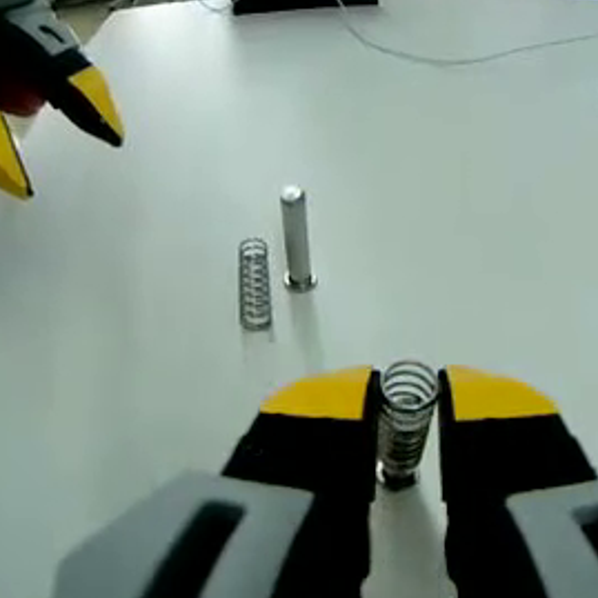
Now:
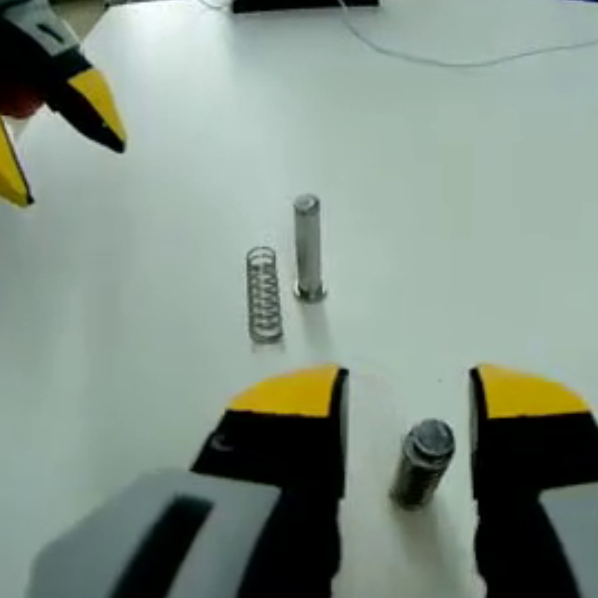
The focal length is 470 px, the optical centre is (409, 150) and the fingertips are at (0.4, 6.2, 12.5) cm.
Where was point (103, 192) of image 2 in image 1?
[102, 186]
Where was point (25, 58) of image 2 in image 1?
[27, 58]
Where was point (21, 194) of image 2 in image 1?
[21, 187]
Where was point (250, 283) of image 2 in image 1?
[241, 273]
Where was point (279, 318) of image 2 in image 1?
[269, 306]
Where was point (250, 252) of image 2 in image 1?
[242, 243]
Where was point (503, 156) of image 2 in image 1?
[494, 150]
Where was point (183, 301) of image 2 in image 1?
[178, 290]
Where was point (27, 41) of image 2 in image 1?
[29, 41]
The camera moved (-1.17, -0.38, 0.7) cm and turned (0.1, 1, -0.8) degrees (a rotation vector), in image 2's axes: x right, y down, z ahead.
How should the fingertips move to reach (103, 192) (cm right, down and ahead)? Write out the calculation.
Same point in image 1: (102, 186)
Lens distortion: too large to triangulate
Depth by eye ≈ 26.5 cm
Right of the camera ≈ -20.4 cm
Down from the camera ≈ 2.8 cm
From the fingertips = (right, down, depth) − fingertips = (-20.4, 2.8, 26.5) − (0.4, 6.2, 12.5) = (-20.8, -3.4, 14.0) cm
Between the fingers? no
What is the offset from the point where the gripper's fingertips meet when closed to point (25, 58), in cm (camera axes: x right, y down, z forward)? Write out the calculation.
Same point in image 1: (27, 58)
Lens distortion: too large to triangulate
Depth by eye ≈ 18.1 cm
Right of the camera ≈ -20.0 cm
Down from the camera ≈ -4.8 cm
From the fingertips = (right, down, depth) − fingertips = (-20.0, -4.8, 18.1) − (0.4, 6.2, 12.5) = (-20.4, -11.0, 5.6) cm
Between the fingers? no
